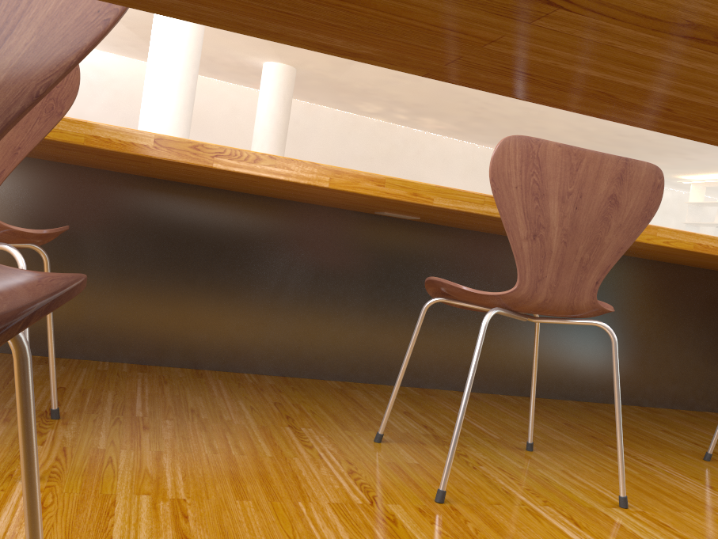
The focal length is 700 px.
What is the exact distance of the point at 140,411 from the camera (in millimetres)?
1612

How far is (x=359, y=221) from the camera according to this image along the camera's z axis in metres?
2.28

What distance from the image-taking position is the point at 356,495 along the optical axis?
127 centimetres

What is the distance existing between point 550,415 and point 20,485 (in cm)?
162

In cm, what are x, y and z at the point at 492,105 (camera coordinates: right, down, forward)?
(176, -215, 917)

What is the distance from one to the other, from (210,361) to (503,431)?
904mm

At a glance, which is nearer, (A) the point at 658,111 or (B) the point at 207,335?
(A) the point at 658,111

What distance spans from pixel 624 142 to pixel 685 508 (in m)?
8.94

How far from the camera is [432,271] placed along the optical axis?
2.37m

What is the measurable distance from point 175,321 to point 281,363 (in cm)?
36

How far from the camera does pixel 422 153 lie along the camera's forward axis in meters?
11.3

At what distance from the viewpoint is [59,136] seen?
134 cm

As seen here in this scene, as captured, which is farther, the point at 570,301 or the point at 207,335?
the point at 207,335

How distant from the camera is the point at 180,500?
1.13 metres

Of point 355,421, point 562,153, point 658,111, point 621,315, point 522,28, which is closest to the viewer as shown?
point 522,28

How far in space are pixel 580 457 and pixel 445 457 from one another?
407 millimetres

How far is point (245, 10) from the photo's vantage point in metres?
0.37

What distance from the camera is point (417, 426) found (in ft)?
6.06

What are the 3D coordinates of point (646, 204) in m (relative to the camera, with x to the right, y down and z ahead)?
(0.57, -0.13, 1.39)

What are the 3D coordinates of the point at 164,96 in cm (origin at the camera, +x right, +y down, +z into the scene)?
(-162, -144, 585)

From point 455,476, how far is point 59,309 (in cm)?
125

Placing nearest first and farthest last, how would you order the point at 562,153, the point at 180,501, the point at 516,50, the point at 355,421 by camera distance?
the point at 516,50 → the point at 180,501 → the point at 562,153 → the point at 355,421

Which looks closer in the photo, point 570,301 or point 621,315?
point 570,301
